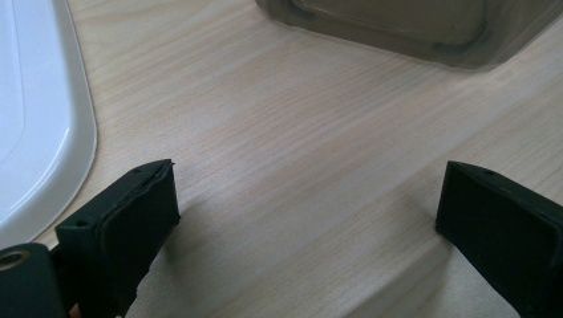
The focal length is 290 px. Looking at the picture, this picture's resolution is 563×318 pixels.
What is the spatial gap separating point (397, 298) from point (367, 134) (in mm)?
61

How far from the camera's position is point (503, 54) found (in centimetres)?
13.5

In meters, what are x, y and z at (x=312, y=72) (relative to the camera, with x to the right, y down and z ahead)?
(0.014, -0.040, 0.132)

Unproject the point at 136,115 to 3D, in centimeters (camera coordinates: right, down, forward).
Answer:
(-6.1, -1.8, 12.1)

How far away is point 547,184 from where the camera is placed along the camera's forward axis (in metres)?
0.110

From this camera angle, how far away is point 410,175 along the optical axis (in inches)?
4.37

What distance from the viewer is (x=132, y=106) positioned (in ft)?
0.403

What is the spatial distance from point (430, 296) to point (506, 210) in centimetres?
4.2

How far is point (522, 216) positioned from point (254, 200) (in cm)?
7.6

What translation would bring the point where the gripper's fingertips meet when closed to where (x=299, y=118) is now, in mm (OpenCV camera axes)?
(-2, -25, 8)

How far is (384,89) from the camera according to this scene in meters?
0.129

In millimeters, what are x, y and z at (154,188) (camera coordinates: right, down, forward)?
(-33, 8, 75)

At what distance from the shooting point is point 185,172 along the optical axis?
110 millimetres

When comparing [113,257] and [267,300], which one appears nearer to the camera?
[113,257]

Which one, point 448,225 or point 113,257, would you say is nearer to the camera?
point 113,257

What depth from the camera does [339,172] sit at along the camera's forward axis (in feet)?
0.364

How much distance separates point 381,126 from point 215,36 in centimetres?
9.0

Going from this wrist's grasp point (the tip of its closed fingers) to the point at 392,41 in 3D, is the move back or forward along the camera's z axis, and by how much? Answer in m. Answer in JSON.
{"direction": "forward", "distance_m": 0.026}

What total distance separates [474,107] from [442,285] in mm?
78

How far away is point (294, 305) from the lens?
91mm

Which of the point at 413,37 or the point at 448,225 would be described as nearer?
the point at 448,225

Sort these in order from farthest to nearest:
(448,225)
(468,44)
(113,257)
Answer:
(468,44) → (448,225) → (113,257)

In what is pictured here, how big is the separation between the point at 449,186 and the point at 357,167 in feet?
0.112

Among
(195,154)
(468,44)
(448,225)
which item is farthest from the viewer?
(468,44)

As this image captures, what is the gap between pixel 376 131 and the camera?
0.119 metres

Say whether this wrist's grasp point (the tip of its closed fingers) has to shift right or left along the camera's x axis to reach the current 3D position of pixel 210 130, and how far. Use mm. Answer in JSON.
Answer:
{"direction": "left", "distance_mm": 39}

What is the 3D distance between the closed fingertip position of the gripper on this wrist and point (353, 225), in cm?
2.5
